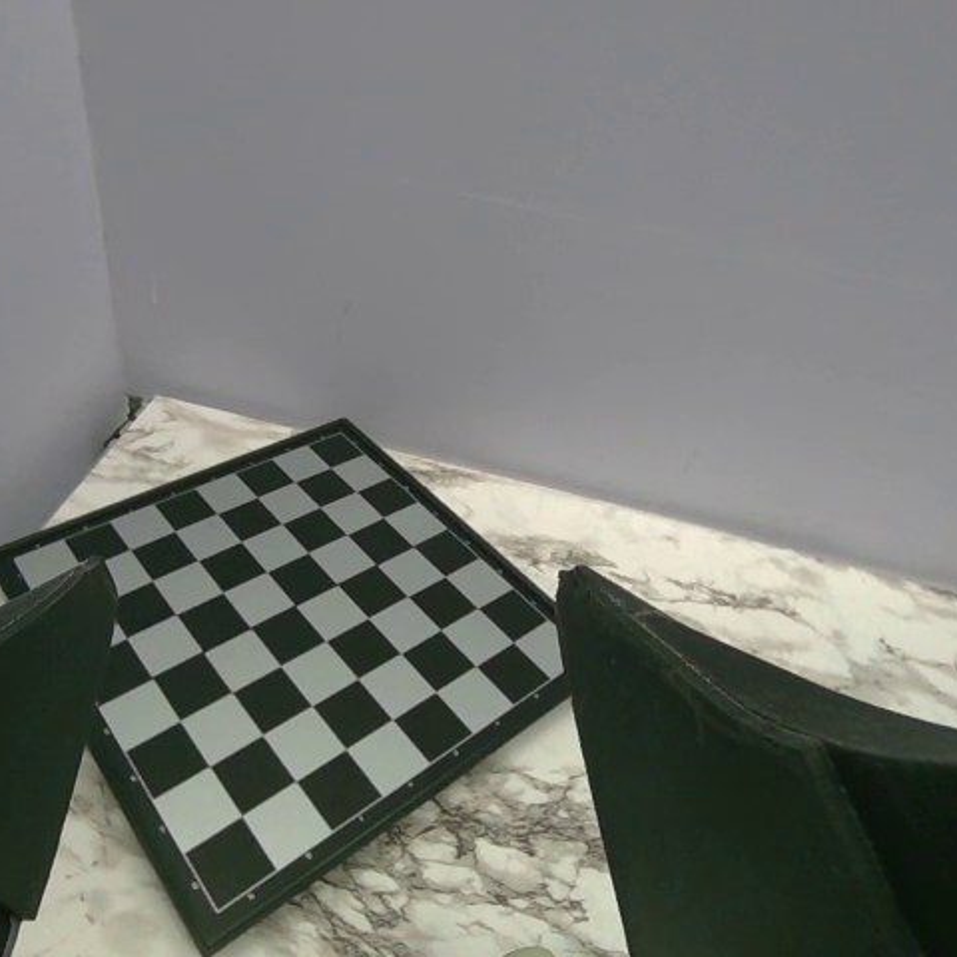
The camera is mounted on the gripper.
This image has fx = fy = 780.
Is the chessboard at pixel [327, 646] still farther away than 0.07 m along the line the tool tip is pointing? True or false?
true
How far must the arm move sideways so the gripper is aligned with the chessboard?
left 0.019 m
